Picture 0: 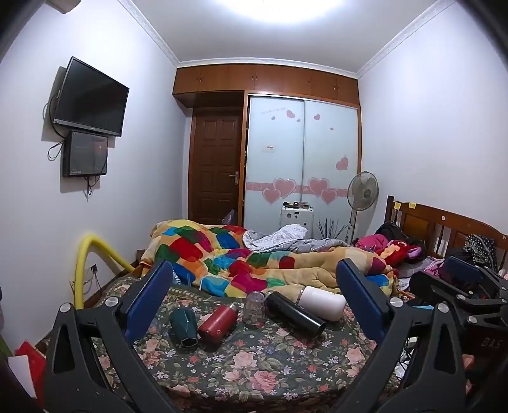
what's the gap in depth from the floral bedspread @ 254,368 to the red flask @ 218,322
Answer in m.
0.09 m
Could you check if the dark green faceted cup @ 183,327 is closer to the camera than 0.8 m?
yes
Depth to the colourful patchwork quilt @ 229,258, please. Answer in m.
1.07 m
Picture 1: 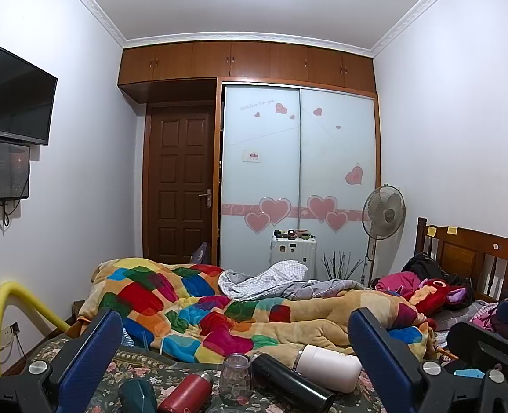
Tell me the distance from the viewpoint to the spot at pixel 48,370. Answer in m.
0.05 m
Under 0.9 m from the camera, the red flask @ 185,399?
yes
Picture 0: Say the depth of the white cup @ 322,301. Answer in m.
0.48 m
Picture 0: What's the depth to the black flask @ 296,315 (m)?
0.45 m
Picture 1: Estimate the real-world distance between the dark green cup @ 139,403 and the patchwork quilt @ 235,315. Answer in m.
0.66 m
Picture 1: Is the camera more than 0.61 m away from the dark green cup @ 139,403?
no
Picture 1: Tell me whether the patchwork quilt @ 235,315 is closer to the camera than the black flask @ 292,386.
no
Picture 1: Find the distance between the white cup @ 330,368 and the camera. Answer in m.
0.46 m
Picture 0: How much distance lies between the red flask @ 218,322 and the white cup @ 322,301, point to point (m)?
0.29 m
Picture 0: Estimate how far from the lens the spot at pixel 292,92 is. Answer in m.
2.19 m
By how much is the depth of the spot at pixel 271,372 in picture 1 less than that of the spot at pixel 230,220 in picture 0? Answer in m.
2.33 m
